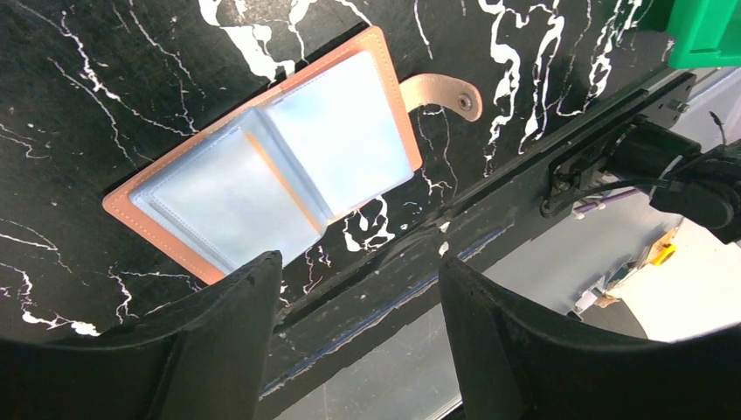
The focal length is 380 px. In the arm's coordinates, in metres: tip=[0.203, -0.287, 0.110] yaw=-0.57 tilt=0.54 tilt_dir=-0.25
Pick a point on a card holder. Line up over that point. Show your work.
Card holder: at (309, 150)
Where the gripper would land: (283, 159)
Offset right in the picture ≈ 0.016 m
Offset up in the picture ≈ 0.002 m
Picture right, in the arm's axes = (cos(yaw), sin(yaw)) = (cos(-0.57), sin(-0.57)) = (0.842, -0.540)
Picture up, in the arm's axes = (-sin(yaw), cos(yaw)) = (0.540, 0.842)
Move = offset right × picture right + offset up × picture up = 0.016 × (0.842, -0.540) + 0.002 × (0.540, 0.842) = (0.015, -0.007) m
New position = tip + move = (0.203, -0.287) + (0.015, -0.007) = (0.218, -0.294) m
Length of the move = √(0.015² + (-0.007)²) = 0.017 m
Lined up to begin with (within 0.02 m)? 0.017 < 0.02, so yes
